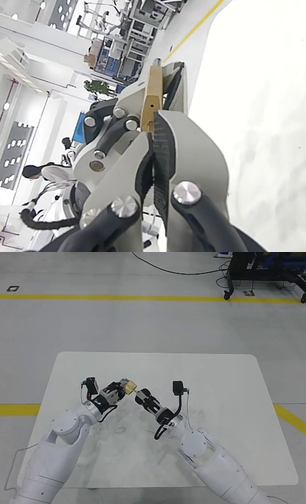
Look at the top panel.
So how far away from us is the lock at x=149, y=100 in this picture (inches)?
About 5.8 in.
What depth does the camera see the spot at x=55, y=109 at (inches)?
I'd say 239.2 in.
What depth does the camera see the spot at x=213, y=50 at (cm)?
Around 53.6 cm.
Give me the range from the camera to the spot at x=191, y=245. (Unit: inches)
Estimated at 3.3 in.
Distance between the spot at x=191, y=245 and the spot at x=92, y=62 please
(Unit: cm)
Estimated: 539.9 cm.
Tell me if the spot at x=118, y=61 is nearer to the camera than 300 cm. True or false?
false
